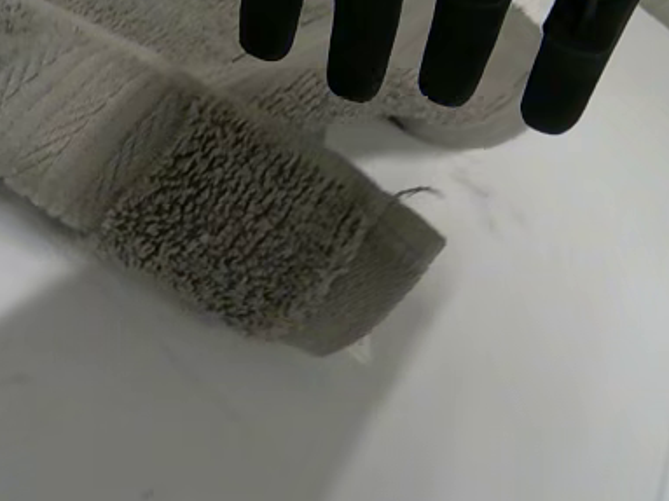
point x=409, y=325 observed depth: 22.2 cm
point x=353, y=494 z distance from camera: 17.6 cm
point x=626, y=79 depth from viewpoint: 45.1 cm
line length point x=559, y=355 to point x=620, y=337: 4.1 cm
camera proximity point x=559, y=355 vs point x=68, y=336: Point x=68, y=336
